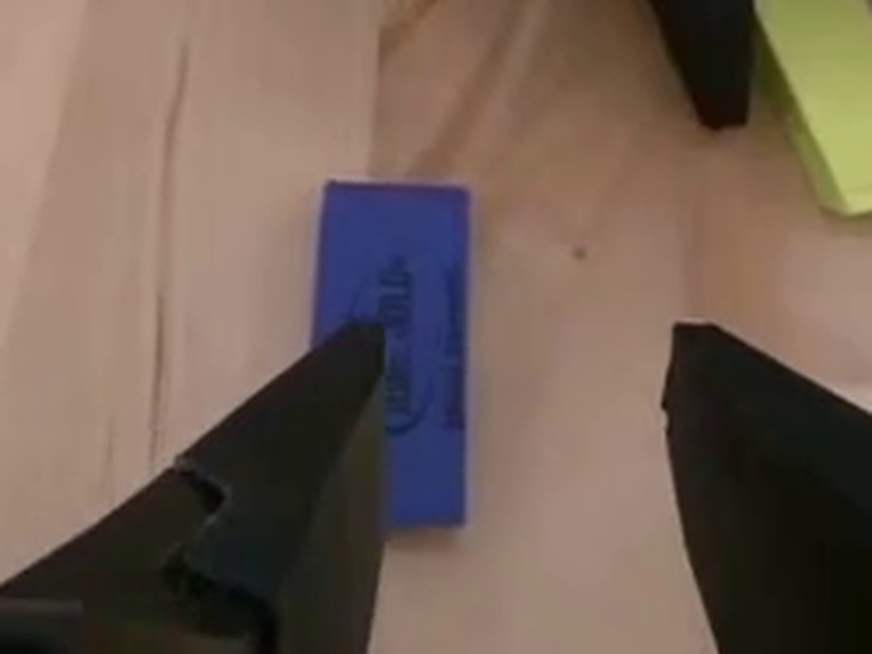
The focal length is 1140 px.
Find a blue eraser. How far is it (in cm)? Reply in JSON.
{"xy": [397, 229], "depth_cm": 15.5}
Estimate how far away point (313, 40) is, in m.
0.18
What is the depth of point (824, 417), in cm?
8.3
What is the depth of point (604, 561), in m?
0.14
